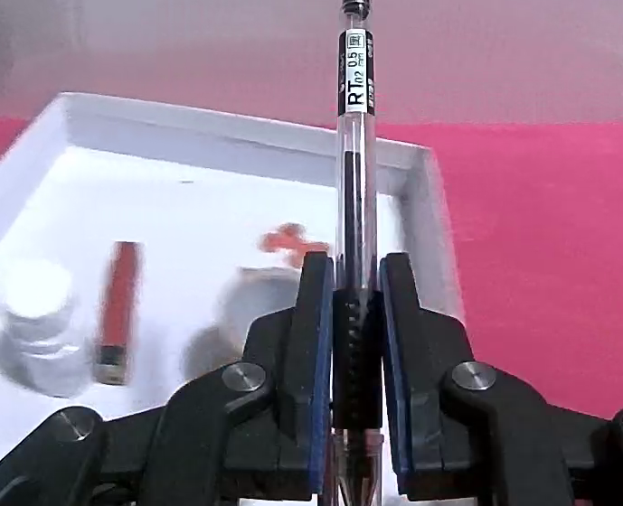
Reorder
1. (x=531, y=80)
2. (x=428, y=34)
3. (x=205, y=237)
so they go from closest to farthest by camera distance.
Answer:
(x=205, y=237)
(x=428, y=34)
(x=531, y=80)

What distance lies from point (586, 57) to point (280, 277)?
0.354 metres

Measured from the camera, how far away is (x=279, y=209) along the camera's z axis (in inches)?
13.57

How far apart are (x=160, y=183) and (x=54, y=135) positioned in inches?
3.21

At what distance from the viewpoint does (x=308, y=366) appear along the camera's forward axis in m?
0.089

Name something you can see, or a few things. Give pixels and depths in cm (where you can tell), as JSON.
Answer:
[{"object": "white bottle", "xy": [42, 333], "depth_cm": 20.1}, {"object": "white tray", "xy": [431, 180], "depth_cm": 32.3}, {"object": "clear black-ink pen", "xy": [356, 126]}, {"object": "red lighter", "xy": [114, 305], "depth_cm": 25.8}]

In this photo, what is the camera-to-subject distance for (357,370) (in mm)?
110

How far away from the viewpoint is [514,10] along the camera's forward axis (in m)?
0.380

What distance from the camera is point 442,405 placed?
8.2 centimetres

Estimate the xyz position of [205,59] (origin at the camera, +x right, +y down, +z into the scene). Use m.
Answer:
(-0.077, -0.135, 0.372)

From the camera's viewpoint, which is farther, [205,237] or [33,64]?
[33,64]

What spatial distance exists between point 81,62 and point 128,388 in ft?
0.785

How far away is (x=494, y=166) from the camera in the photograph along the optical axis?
0.404 meters

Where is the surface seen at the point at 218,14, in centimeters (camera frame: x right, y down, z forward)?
(-6.6, -16.0, 35.1)

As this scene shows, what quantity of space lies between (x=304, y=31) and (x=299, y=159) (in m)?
0.096

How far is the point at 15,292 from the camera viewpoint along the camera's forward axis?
20.0 cm

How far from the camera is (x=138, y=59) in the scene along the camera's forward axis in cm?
36.3

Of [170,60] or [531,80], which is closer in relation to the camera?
[170,60]
